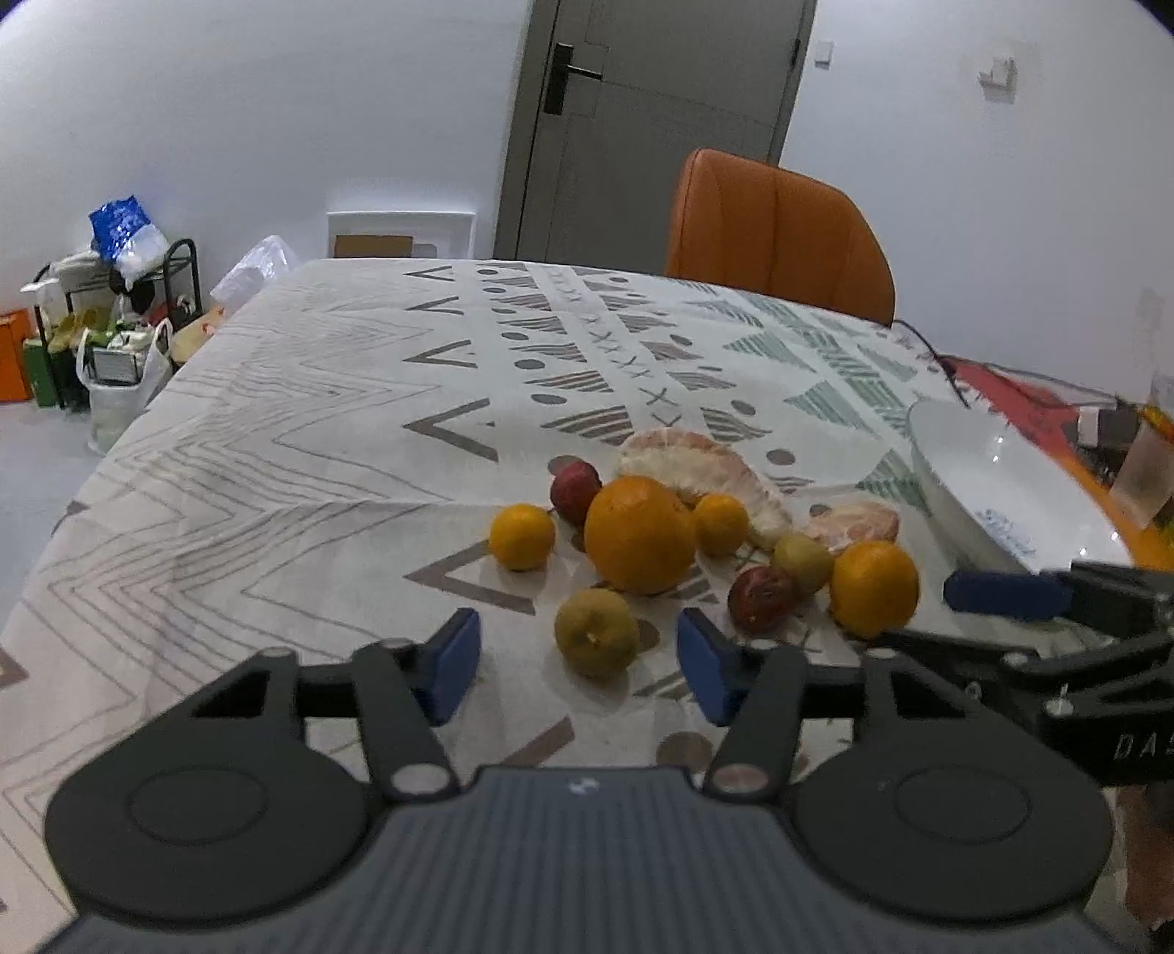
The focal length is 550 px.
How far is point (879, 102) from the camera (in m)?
1.033
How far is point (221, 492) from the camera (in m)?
0.192
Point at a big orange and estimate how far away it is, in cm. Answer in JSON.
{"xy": [640, 534], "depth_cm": 18.0}
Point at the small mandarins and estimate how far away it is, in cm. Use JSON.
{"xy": [522, 536], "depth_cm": 18.9}
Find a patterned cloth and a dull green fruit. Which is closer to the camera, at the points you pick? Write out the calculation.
Patterned cloth: pixel (294, 412), depth ≈ 24.2 cm
Dull green fruit: pixel (596, 633), depth ≈ 15.7 cm
Compare the depths: 15.7 < 24.2
Closer to the camera: dull green fruit
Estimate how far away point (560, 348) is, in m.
0.345
